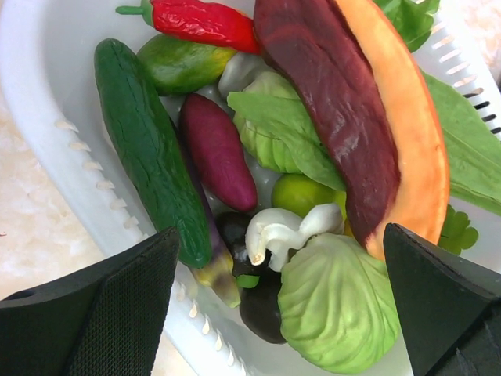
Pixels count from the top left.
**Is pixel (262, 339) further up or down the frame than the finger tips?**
Down.

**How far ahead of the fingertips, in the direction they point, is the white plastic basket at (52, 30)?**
9.9cm.

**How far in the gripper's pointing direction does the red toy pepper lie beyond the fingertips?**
16.7cm.

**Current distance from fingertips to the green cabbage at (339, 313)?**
9.6cm.

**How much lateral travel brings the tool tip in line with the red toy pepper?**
Left 5.9cm.

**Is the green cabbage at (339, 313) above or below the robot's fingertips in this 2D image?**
Below.

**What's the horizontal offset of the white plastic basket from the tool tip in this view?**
Left 12.4cm.

